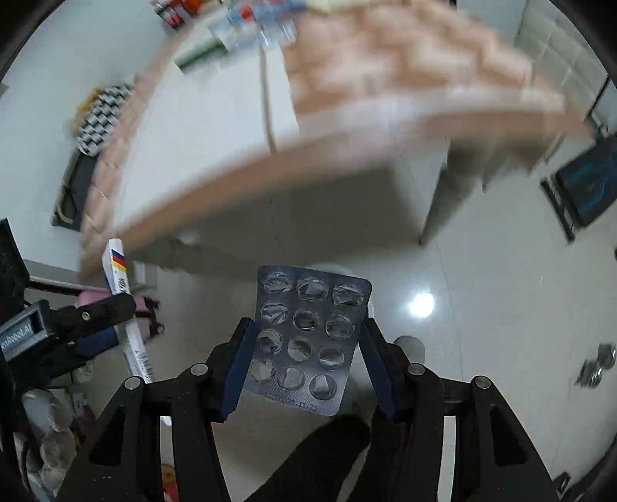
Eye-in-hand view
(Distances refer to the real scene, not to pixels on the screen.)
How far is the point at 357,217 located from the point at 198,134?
about 76.3 centimeters

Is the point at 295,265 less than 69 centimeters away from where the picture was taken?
nope

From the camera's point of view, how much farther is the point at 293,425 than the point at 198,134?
about 62.5 centimeters

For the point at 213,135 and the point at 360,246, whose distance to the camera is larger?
the point at 360,246

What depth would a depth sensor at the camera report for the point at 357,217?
about 88.7 centimeters

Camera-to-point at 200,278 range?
about 107.7 centimeters

